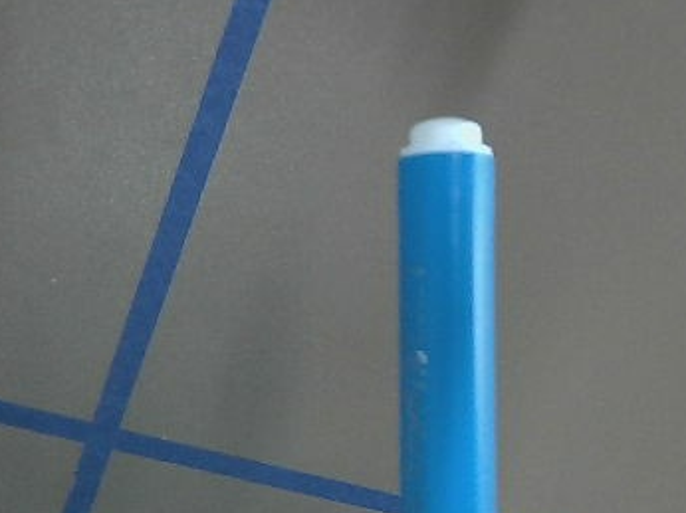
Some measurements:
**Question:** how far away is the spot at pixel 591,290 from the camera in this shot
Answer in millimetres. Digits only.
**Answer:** 333

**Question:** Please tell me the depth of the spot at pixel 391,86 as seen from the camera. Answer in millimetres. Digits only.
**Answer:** 290

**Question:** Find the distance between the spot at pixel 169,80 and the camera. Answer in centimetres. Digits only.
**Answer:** 28.3

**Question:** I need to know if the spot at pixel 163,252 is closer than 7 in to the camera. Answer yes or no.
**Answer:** No.

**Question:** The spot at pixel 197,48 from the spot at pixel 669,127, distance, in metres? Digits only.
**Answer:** 0.158

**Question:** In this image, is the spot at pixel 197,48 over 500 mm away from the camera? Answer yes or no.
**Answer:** No.

